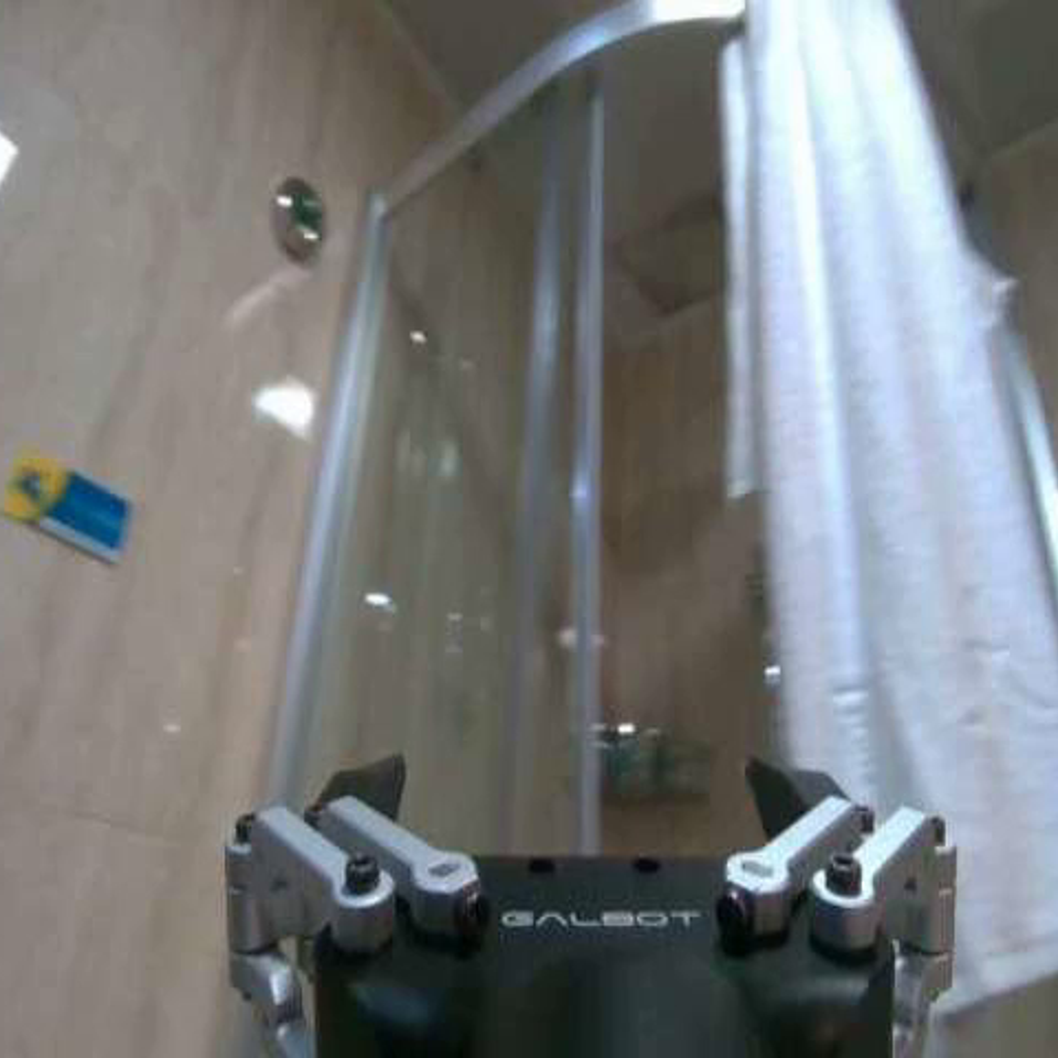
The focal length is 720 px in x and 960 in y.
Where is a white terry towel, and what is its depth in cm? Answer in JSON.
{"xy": [926, 693], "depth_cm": 50.9}
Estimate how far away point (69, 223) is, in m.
0.827
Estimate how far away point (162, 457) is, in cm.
86.5
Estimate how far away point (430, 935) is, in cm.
12.0
